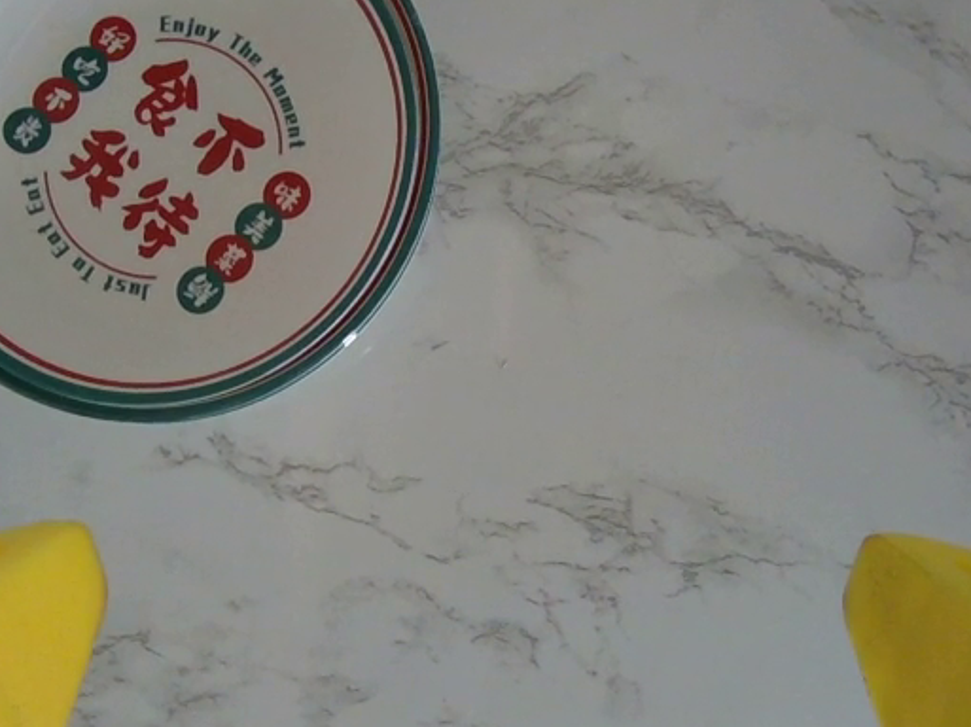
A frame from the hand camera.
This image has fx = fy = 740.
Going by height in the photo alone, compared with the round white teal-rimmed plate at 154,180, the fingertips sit lower.
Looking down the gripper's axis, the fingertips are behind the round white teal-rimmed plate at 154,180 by 7 inches.
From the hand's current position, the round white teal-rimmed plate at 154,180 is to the left.
